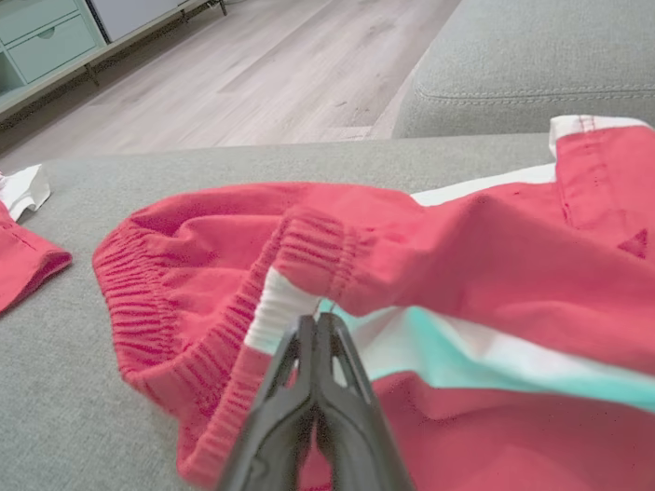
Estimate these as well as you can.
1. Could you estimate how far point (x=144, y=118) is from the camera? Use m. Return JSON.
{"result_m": 1.71}
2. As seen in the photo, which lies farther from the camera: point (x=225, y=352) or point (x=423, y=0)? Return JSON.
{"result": "point (x=423, y=0)"}
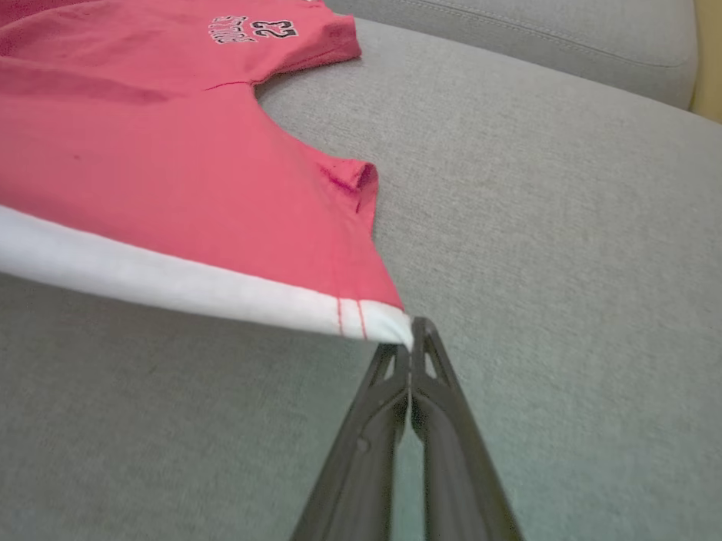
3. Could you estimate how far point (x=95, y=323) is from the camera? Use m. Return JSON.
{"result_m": 0.19}
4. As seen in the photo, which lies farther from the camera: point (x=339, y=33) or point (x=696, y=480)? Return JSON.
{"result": "point (x=339, y=33)"}
